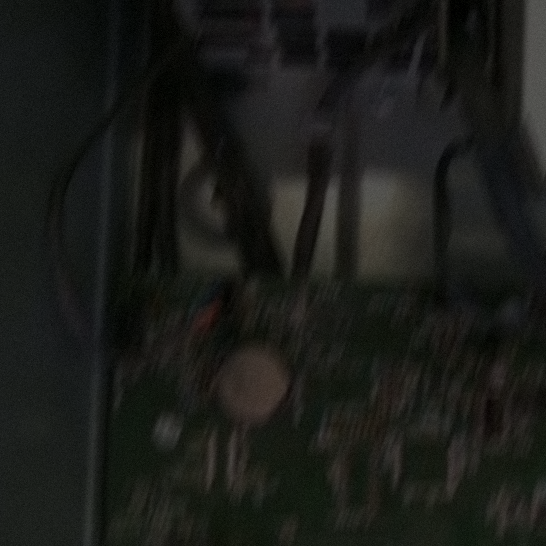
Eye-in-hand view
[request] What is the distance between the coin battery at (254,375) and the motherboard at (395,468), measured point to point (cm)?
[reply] about 4.8 cm
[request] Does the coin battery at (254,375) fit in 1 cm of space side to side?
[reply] no
